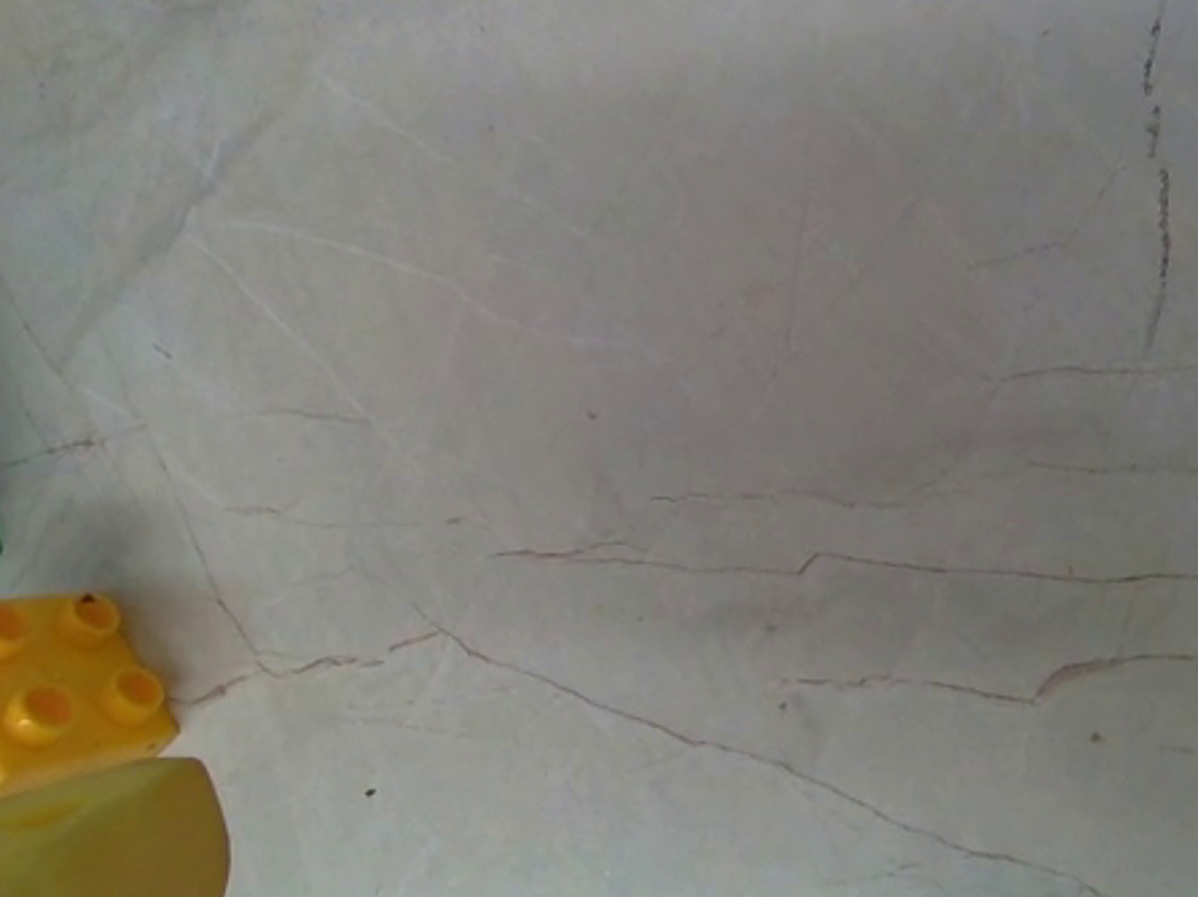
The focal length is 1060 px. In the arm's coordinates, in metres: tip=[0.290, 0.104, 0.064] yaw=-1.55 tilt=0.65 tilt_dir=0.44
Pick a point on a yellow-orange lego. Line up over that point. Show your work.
Yellow-orange lego: pixel (6, 694)
Going straight down, the gripper lands at: (861, 719)
Offset right in the picture ≈ -0.127 m
Offset up in the picture ≈ 0.003 m
Picture right, in the arm's axes = (cos(yaw), sin(yaw)) = (cos(-1.55), sin(-1.55)) = (0.021, -1.000)
Picture up, in the arm's axes = (-sin(yaw), cos(yaw)) = (1.000, 0.021)
Move = offset right × picture right + offset up × picture up = -0.127 × (0.021, -1.000) + 0.003 × (1.000, 0.021) = (0.000, 0.127) m
New position = tip + move = (0.290, 0.104) + (0.000, 0.127) = (0.290, 0.231) m
Length of the move = √(0.000² + 0.127²) = 0.127 m
Lined up to begin with (within 0.02 m)? 0.127 ≥ 0.02, so no
